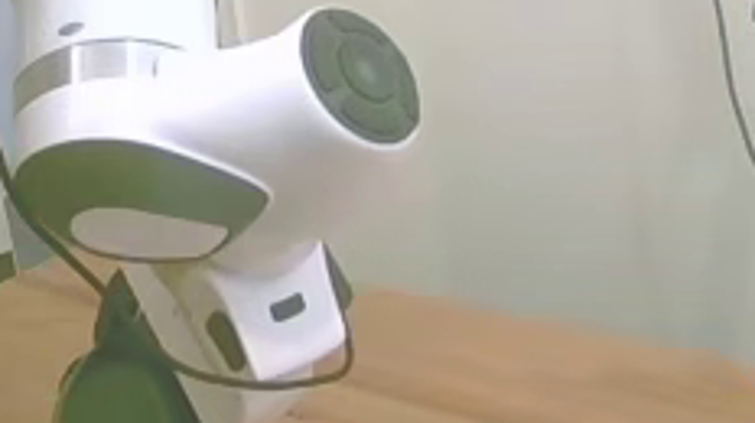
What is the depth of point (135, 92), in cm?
53.9
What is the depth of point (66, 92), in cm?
54.1
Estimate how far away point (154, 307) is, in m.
0.726
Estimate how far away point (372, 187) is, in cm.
57.8
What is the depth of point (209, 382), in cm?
69.9
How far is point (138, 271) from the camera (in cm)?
73.1
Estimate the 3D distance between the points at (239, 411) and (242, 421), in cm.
0.6
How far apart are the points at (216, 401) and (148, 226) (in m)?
0.183
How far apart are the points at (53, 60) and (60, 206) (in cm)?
6.3
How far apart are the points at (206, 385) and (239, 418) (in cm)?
3.6
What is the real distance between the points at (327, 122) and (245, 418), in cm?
20.7
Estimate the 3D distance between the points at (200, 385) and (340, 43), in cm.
24.6
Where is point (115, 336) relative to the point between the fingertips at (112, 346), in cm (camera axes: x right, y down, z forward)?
0.7, -1.2, -3.2
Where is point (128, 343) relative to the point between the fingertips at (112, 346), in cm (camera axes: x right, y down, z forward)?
1.6, -1.1, -4.3
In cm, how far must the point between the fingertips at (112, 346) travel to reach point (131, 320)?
6.3
